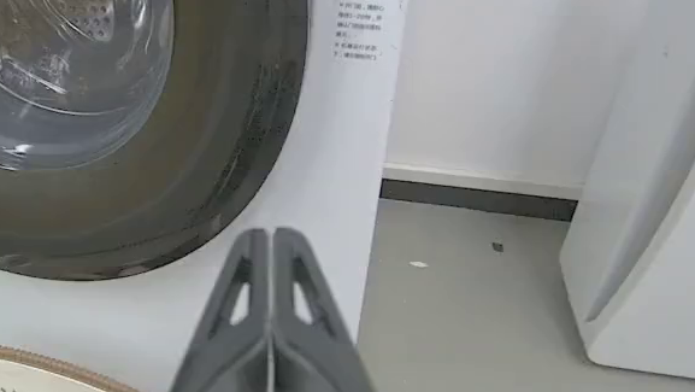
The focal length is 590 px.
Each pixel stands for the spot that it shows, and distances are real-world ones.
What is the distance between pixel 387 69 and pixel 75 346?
1.495 ft

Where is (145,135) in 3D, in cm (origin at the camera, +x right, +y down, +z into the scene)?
(-15.5, -4.7, 43.7)

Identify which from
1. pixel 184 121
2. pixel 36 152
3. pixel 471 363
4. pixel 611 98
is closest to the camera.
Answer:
pixel 184 121

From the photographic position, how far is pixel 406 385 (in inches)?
29.51

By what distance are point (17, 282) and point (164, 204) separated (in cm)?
24.5

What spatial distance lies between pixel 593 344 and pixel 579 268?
11.7 centimetres

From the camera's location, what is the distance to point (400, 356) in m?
0.790

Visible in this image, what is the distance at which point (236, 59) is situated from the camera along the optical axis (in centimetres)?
38.3

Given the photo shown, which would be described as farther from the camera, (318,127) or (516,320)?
(516,320)

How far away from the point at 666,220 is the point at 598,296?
155 mm

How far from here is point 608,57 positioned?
0.907m

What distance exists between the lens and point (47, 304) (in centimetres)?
58.1

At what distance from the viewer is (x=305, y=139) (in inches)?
17.64

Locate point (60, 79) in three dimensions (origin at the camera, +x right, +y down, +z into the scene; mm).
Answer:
(-248, -102, 485)

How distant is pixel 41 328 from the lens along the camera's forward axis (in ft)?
1.972

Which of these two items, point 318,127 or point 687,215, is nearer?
point 318,127

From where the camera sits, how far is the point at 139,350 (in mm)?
604

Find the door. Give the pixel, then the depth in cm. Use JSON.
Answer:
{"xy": [239, 85], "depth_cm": 39.0}
